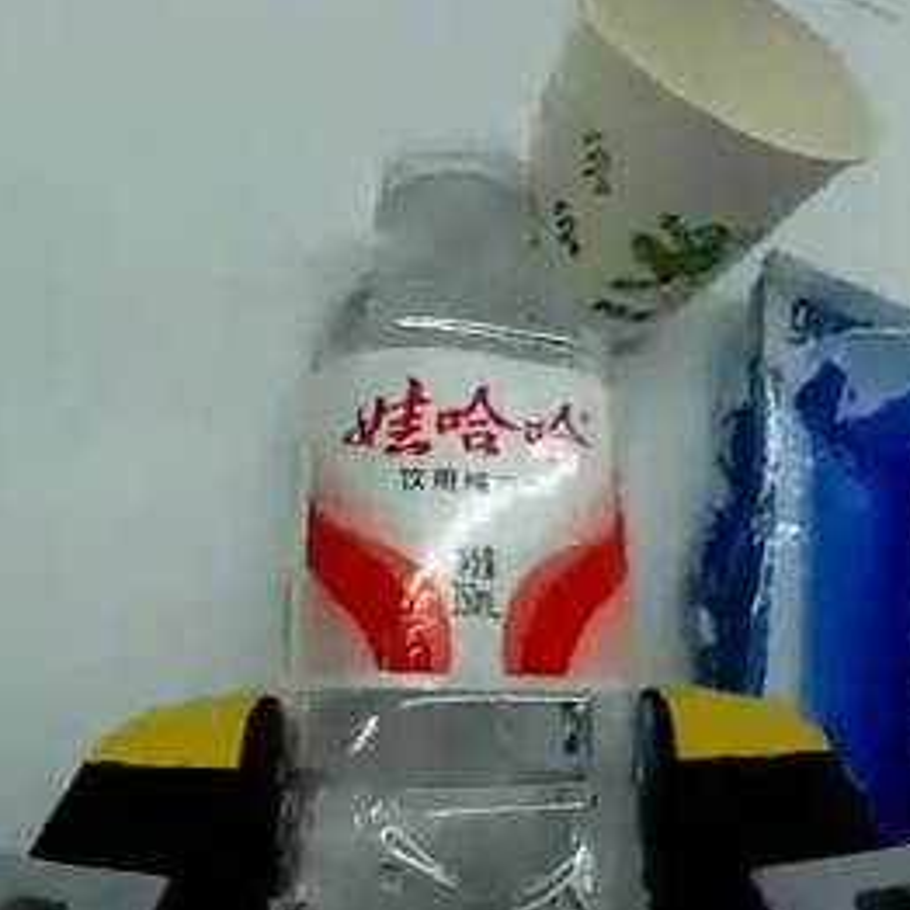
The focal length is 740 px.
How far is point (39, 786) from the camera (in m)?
0.107
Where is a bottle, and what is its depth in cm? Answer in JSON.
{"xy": [460, 856], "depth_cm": 8.0}
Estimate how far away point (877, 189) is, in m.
0.277
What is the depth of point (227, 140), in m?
0.190
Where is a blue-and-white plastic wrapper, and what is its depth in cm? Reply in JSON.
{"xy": [870, 404], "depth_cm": 16.5}
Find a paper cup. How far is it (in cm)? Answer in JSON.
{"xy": [699, 109], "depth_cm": 11.6}
